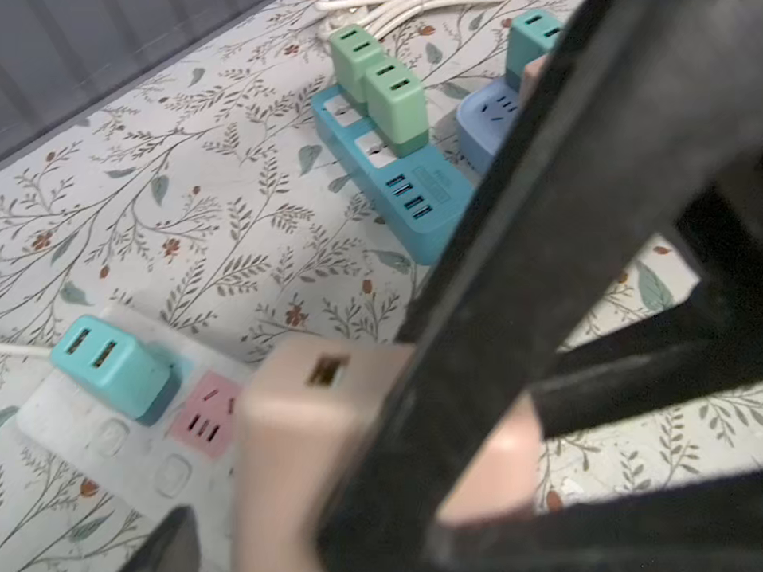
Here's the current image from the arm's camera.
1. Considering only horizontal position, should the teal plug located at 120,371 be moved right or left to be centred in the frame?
Right.
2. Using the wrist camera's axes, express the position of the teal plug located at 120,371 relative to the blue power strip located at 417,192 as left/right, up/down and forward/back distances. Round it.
Left: 14 centimetres, then down: 8 centimetres, then back: 10 centimetres.
